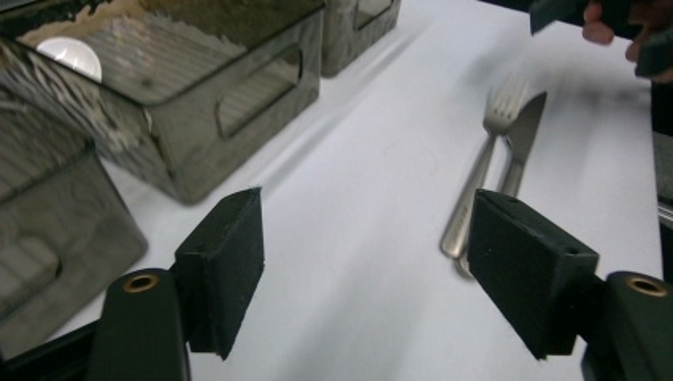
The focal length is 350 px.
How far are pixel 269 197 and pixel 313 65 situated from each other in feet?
0.361

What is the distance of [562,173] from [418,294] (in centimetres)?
15.9

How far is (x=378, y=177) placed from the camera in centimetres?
24.3

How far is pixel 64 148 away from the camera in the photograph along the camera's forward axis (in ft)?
0.540

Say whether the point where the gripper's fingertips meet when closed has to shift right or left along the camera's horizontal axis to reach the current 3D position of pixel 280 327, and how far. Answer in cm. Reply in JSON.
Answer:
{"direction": "left", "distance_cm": 3.8}

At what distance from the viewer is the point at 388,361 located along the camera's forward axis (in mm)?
165

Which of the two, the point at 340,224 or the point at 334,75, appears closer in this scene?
the point at 340,224

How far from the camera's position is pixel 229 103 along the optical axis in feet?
0.920

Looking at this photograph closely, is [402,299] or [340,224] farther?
[340,224]

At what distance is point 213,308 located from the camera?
0.227ft

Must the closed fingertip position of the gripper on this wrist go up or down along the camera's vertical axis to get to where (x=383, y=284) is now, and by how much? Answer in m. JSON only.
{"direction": "down", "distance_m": 0.045}

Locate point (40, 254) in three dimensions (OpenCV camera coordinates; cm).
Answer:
(-11.9, 2.6, 13.7)

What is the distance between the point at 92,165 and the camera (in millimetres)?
140

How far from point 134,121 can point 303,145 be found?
0.116 metres

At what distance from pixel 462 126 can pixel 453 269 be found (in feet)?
0.449

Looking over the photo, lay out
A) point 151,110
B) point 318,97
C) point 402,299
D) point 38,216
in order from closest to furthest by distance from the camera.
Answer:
point 38,216 → point 151,110 → point 402,299 → point 318,97

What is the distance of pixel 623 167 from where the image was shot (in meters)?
0.266

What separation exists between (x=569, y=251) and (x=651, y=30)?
0.968 ft

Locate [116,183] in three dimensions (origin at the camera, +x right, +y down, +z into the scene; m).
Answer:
(-0.143, -0.005, 0.222)

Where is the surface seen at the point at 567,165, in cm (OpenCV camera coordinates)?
(17.8, -1.9, 26.3)

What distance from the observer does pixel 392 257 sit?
0.662 ft

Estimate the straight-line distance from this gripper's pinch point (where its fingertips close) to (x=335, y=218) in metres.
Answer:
0.105

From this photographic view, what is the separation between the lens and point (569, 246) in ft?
0.220

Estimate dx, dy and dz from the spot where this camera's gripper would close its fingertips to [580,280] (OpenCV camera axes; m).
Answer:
(0.037, 0.010, -0.048)

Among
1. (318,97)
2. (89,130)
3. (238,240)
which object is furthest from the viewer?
(318,97)

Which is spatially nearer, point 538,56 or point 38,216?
point 38,216

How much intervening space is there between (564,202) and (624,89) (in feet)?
0.641
